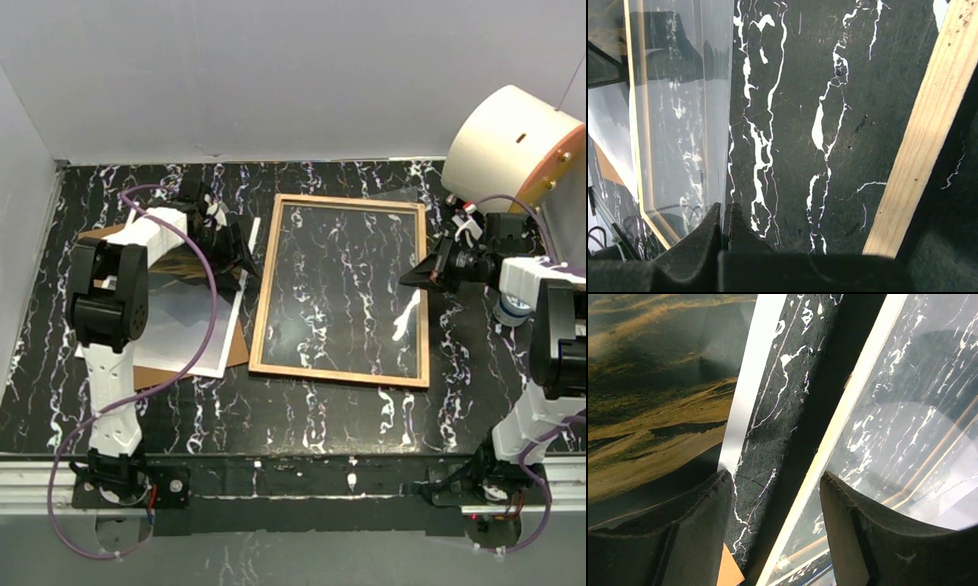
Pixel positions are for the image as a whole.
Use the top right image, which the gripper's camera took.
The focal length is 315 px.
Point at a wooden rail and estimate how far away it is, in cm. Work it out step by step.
Pixel: (934, 119)
Endpoints: (911, 115), (948, 131)
Size in the image = sqrt((948 - 911)^2 + (131 - 115)^2) = 40 px
Physical size ≈ 1.4 cm
Depth = focal length * physical size / size in the image = 315 * 1.4 / 40 = 11.0 cm
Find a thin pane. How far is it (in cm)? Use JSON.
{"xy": [681, 105], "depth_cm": 31.9}
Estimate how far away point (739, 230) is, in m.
0.104
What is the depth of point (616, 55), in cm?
42.8
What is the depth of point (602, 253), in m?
0.642
